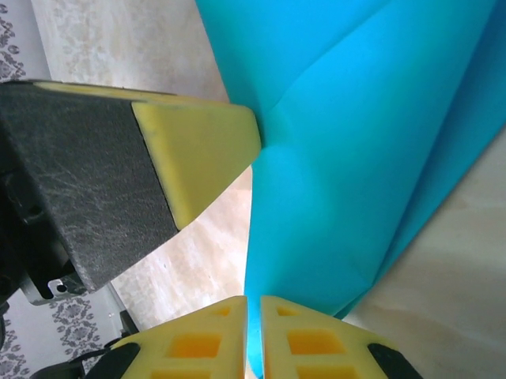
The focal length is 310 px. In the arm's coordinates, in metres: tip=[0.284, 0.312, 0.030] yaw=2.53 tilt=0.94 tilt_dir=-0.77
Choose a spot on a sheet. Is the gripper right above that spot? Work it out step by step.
Sheet: pixel (356, 157)
Where the gripper would land: (299, 288)
Gap right in the image ≈ 0.018 m
Gap up in the image ≈ 0.048 m
Image right, in the arm's axes = (cos(yaw), sin(yaw)) = (cos(2.53), sin(2.53)) = (-0.819, 0.574)
Image up, in the arm's axes = (-sin(yaw), cos(yaw)) = (-0.574, -0.819)
Move = gap right × image right + gap up × image up = 0.018 × (-0.819, 0.574) + 0.048 × (-0.574, -0.819) = (-0.042, -0.029) m
Goal = tip + move = (0.284, 0.312) + (-0.042, -0.029) = (0.242, 0.283) m
Distance to move = √((-0.042)² + (-0.029)²) = 0.051 m
Lined up (within 0.02 m)? 0.051 ≥ 0.02, so no
